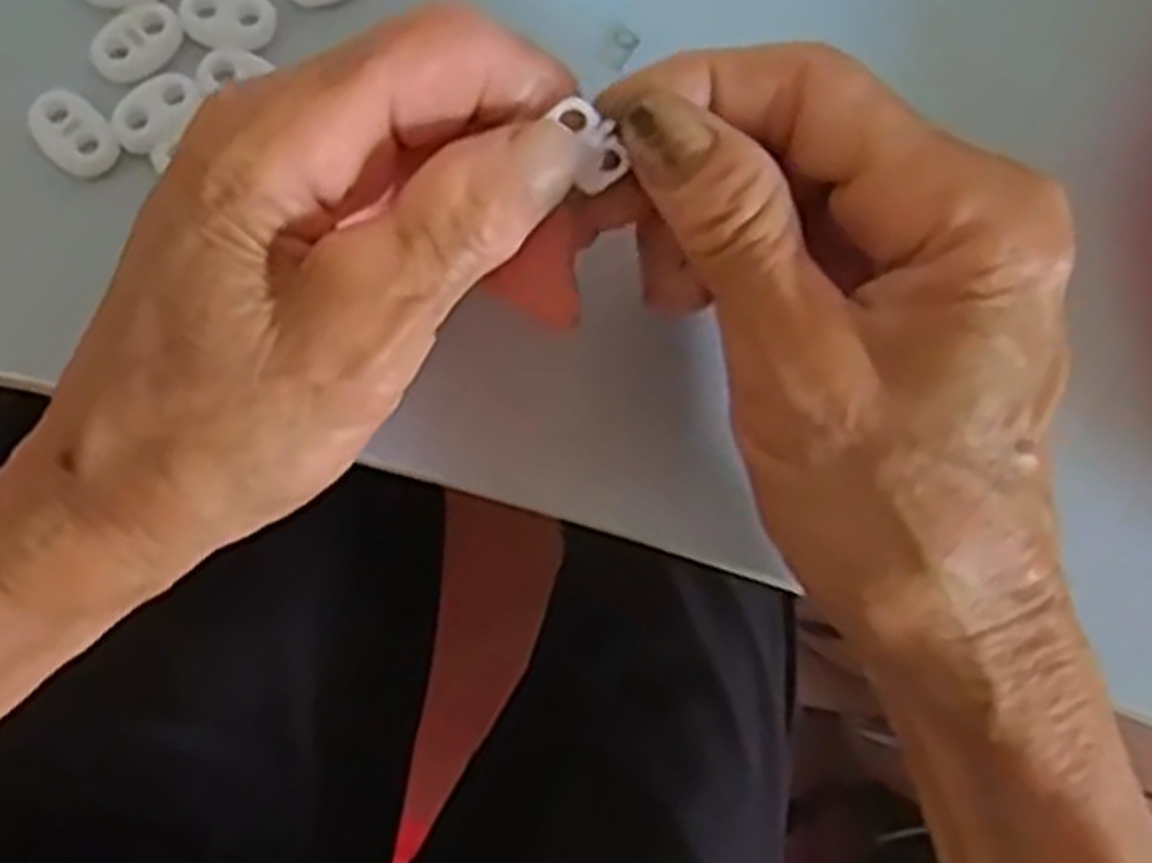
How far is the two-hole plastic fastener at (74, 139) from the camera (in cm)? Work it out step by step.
Endpoints: (36, 97), (108, 170)
Real size ≈ 2.3 cm
Size in the image = √((108 - 36)² + (170 - 97)²) = 103 px
Focal length ≈ 1240 px
Distance from the camera = focal length · real size / size in the image = 1240 · 2.3 / 103 = 27.7 cm
